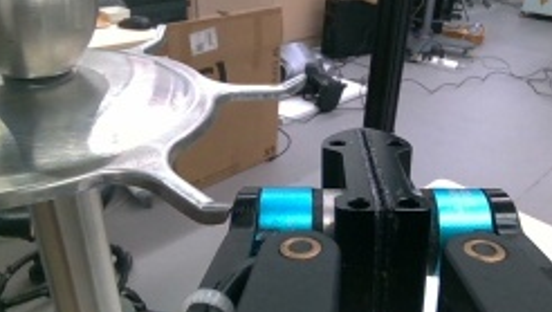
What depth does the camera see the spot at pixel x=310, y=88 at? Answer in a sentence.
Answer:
In this image, the depth of the spot at pixel x=310, y=88 is roughly 266 cm.
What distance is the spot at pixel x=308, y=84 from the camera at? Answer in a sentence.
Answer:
Measured from the camera, the spot at pixel x=308, y=84 is 268 cm away.
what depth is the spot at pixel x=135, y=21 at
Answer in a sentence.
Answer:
The spot at pixel x=135, y=21 has a depth from the camera of 163 cm.
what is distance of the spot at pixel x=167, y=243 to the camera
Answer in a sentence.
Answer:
From the viewpoint of this photo, the spot at pixel x=167, y=243 is 167 cm away.
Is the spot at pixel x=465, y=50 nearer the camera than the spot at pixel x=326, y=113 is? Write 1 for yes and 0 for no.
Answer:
0
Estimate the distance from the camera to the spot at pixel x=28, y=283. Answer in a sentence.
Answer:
The z-distance from the camera to the spot at pixel x=28, y=283 is 143 cm.
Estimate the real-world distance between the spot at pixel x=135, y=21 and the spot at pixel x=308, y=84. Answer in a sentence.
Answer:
The segment joining the spot at pixel x=135, y=21 and the spot at pixel x=308, y=84 has a length of 123 cm.
